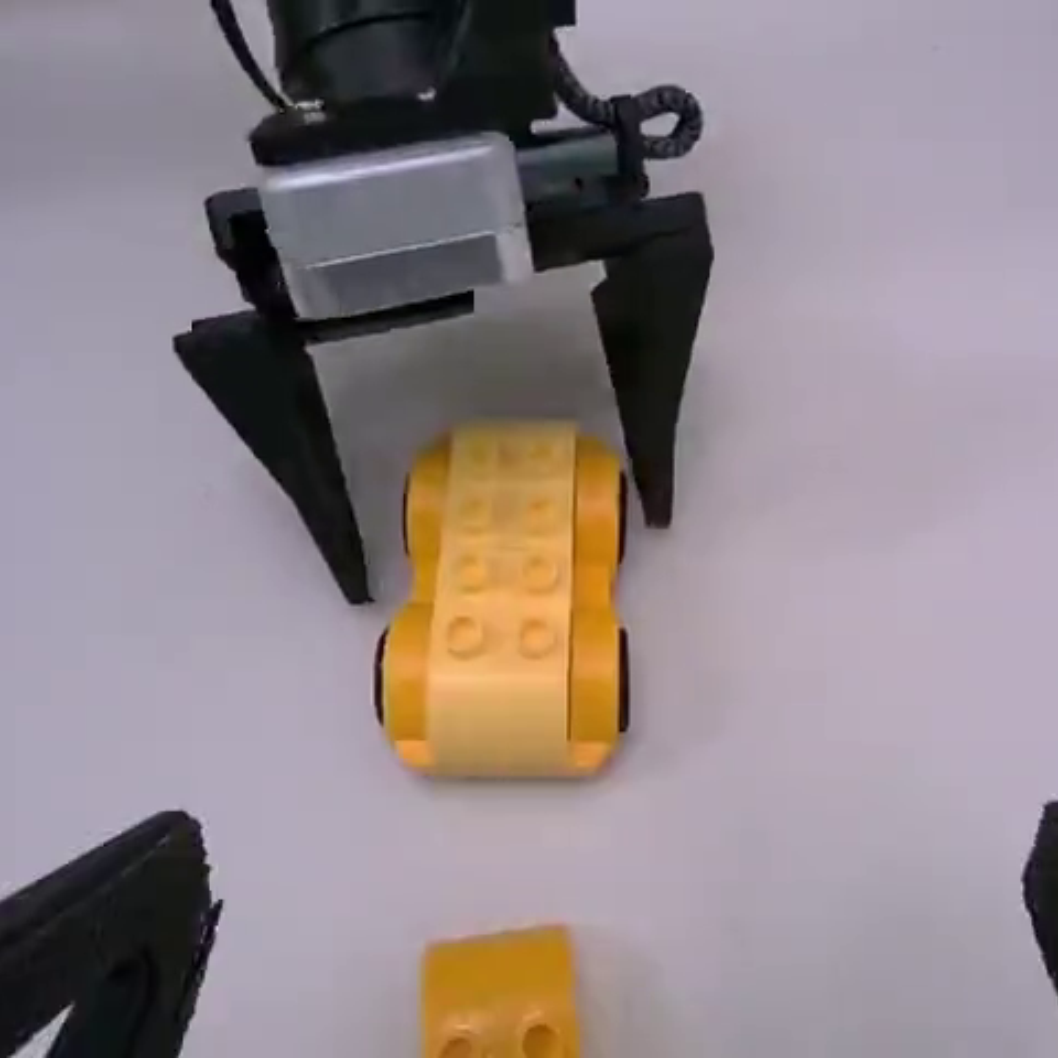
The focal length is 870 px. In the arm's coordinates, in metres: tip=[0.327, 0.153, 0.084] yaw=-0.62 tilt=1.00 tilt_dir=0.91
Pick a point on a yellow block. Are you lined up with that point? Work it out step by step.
Yellow block: pixel (499, 995)
Where the gripper would land if lowered straight down: (591, 961)
Error right in the image: about -0.019 m
Error up in the image: about -0.008 m
Image right, in the arm's axes = (cos(yaw), sin(yaw)) = (cos(-0.62), sin(-0.62)) = (0.814, -0.581)
Image up, in the arm's axes = (-sin(yaw), cos(yaw)) = (0.581, 0.814)
Move = error right * image right + error up * image up = -0.019 * (0.814, -0.581) + (-0.008) * (0.581, 0.814) = (-0.020, 0.005) m
Target = tip + move = (0.327, 0.153) + (-0.020, 0.005) = (0.307, 0.158) m
Distance to move = sqrt((-0.020)^2 + 0.005^2) = 0.021 m
Lined up (within 0.02 m)? 0.021 >= 0.02, so no
